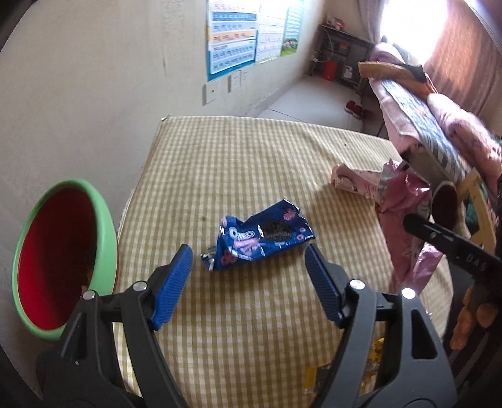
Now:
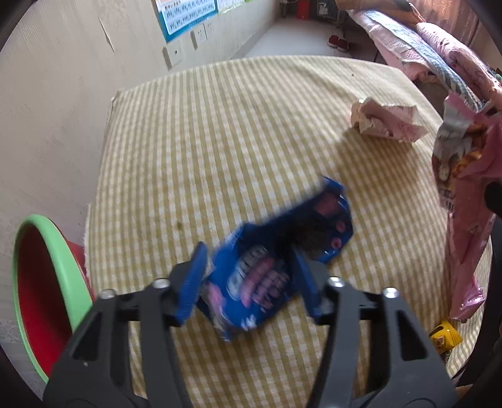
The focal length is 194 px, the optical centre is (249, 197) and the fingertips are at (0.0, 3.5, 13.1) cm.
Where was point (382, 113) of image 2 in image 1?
[351, 174]
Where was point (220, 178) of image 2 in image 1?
[235, 197]
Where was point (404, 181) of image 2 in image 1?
[362, 224]
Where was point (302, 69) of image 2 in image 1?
[307, 135]
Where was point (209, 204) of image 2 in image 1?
[226, 210]
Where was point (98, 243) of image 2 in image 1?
[137, 216]
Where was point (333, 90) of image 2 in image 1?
[324, 155]
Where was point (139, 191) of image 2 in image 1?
[179, 191]
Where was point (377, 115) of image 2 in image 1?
[347, 175]
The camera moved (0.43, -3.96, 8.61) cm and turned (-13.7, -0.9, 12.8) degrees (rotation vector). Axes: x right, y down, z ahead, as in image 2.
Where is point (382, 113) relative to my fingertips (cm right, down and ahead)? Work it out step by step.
In image 1: (351, 174)
Lens distortion: too large to triangulate
Depth ≈ 13.8 cm
Right of the camera ≈ 12.6 cm
Down from the camera ≈ -8.0 cm
From the fingertips = (right, down, depth) - fingertips = (12.6, -8.0, 13.8) - (0.0, 3.5, 13.1) = (12.6, -11.5, 0.7) cm
Is that point where the fingertips would close? no
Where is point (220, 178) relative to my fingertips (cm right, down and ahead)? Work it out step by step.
In image 1: (235, 197)
Lens distortion: small
Corrected for the turn = (235, 197) rotated by (13.7, 0.9, -12.8) degrees = (233, 153)
Shift in y = 153 - 178 = -25 px
Pixels from centre = 153 - 197 = -44 px
Depth = (focal length * move down - pixels from centre * move ahead) / shift = (194 * (-3.96) - (-44) * 8.61) / (-25) = (-768.24 - (-378.84)) / (-25) = -389.4 / (-25) = 15.6 cm
Right of the camera = (x - centre x) * depth / focal length = (220 - 249) * 15.6 / 194 = -2.3 cm
Down from the camera = (y - centre y) * depth / focal length = (178 - 197) * 15.6 / 194 = -1.5 cm
From the fingertips = (right, down, depth) - fingertips = (-2.3, -1.5, 15.6) - (0.0, 3.5, 13.1) = (-2.3, -5.0, 2.5) cm
Is that point where the fingertips would close? no
